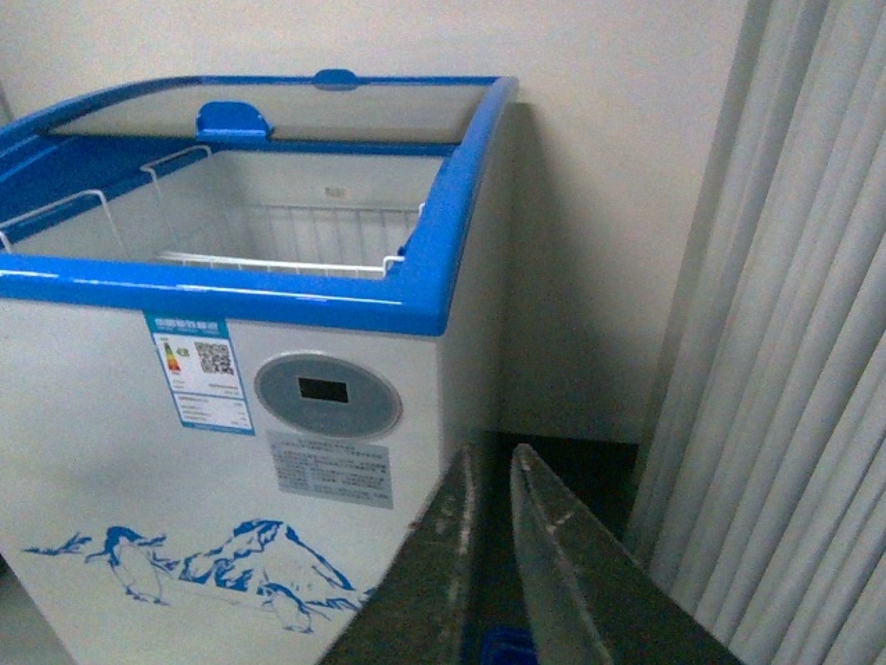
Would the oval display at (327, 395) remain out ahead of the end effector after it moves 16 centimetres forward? yep
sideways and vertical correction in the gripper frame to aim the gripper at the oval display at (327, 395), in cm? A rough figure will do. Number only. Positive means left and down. +9, +17
